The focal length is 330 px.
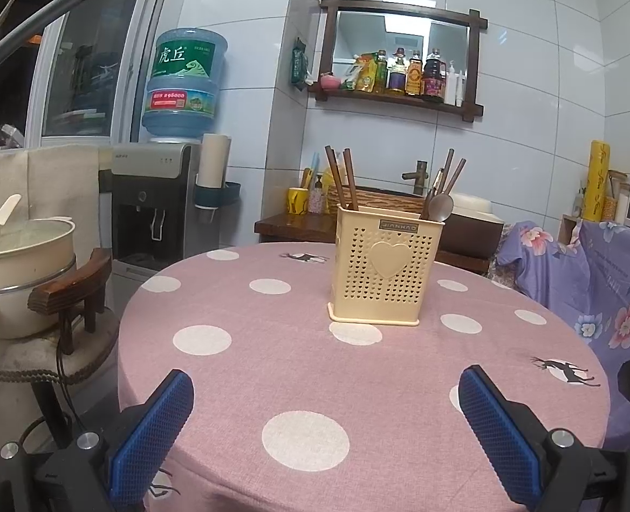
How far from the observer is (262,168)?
113.6cm

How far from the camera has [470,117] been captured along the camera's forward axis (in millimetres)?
1237

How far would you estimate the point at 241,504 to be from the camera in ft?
0.57

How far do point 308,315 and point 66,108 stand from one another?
109.2 centimetres

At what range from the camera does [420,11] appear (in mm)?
1146

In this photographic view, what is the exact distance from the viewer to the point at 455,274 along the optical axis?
0.75 meters

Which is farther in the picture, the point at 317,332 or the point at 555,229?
the point at 555,229

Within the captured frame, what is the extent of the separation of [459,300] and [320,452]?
1.502 feet

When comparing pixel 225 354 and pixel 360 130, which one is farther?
pixel 360 130

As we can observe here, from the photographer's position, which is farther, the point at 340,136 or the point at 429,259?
the point at 340,136

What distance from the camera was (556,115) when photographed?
3.743 feet

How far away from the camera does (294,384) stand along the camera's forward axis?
0.31 metres

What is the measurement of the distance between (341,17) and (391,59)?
0.35 metres

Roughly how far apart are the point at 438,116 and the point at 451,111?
0.237 ft

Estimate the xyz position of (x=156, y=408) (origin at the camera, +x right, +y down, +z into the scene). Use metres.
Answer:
(-0.045, 0.042, 0.078)

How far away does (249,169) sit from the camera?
1.15 m

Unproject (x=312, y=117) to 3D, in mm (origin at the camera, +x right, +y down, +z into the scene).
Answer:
(-17, -642, 1438)

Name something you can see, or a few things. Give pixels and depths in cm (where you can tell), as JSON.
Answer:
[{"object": "cream pot", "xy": [20, 265]}, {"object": "water dispenser", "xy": [160, 205]}, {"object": "metal spoon", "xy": [442, 208], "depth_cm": 42.4}, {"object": "round table", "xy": [303, 373], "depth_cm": 32.7}, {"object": "cream perforated utensil holder", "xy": [385, 265], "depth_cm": 43.2}]
